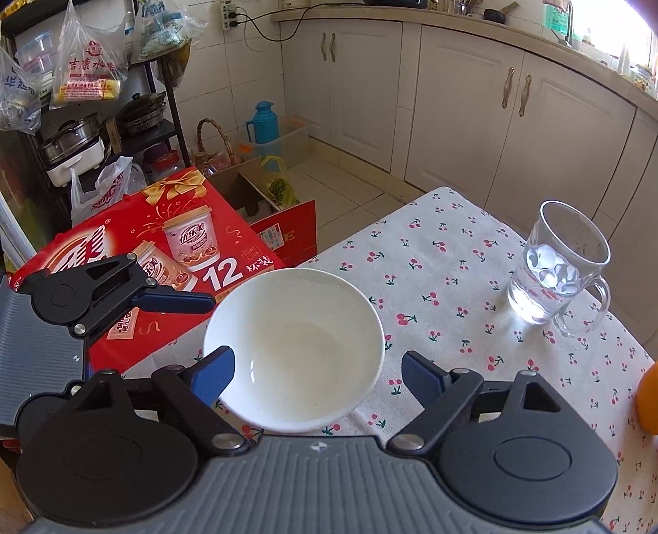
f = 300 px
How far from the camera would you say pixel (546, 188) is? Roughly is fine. 0.74 m.
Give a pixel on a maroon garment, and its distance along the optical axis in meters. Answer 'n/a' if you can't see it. n/a
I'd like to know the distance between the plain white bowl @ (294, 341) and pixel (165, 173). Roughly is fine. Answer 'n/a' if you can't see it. 1.16 m.
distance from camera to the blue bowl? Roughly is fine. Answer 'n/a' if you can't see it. n/a
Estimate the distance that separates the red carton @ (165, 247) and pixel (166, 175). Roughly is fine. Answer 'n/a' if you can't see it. 0.92 m.
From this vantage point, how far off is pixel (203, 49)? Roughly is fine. 1.05 m.
